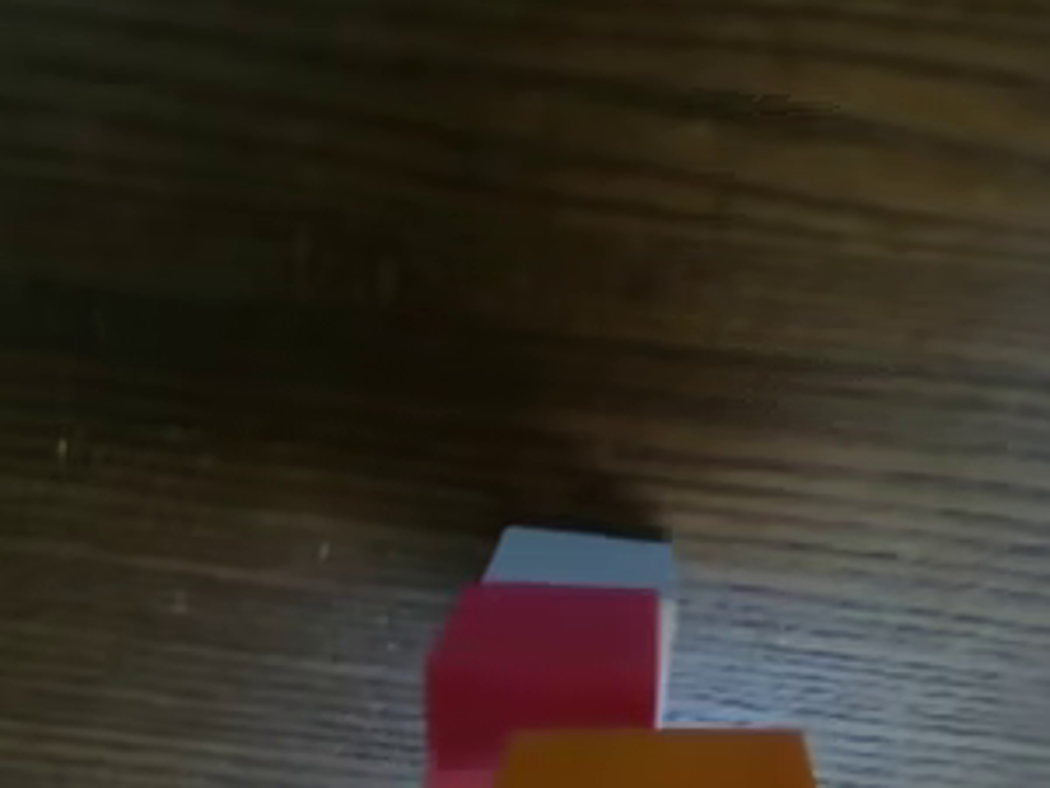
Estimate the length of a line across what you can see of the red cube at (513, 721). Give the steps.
True size ≈ 2.5 cm
Opposite edges: (428, 721), (656, 721)
Size in pixels = 656 − 428 = 228 px
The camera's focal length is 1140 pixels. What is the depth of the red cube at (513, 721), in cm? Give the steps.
Depth = focal length × true size / size in pixels = 1140 × 2.5 / 228 = 12.5 cm
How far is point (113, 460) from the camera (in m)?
0.171
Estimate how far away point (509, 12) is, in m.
0.155
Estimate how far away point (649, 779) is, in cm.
9.4
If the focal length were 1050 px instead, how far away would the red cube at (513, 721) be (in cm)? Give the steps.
Depth = focal length × true size / size in pixels = 1050 × 2.5 / 228 = 11.5 cm
